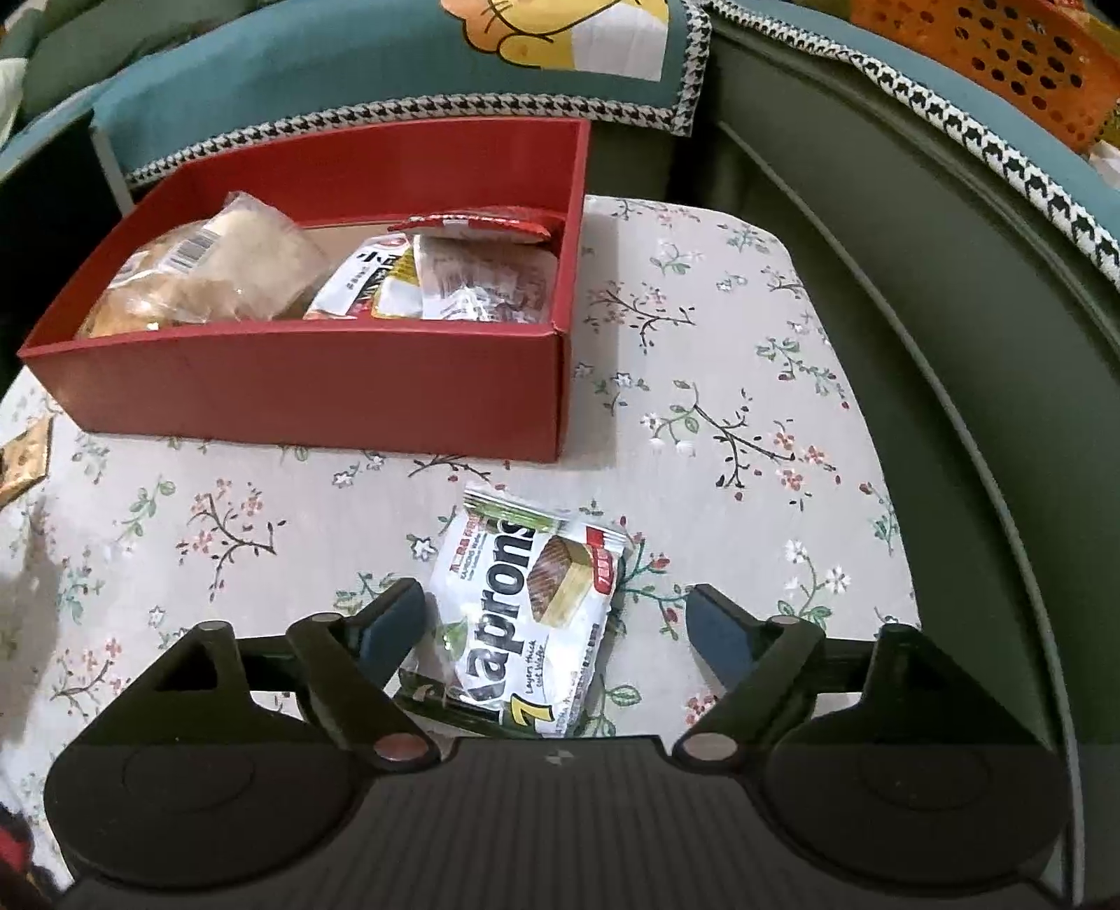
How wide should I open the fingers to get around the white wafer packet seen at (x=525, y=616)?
Approximately 5.6 centimeters
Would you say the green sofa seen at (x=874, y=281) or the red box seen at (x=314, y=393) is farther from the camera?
The green sofa
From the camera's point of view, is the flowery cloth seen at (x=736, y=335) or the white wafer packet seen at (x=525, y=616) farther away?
The flowery cloth
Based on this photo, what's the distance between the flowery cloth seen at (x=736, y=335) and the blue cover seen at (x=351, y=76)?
Approximately 45.9 centimeters
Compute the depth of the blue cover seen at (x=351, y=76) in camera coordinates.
Approximately 38.0 centimeters
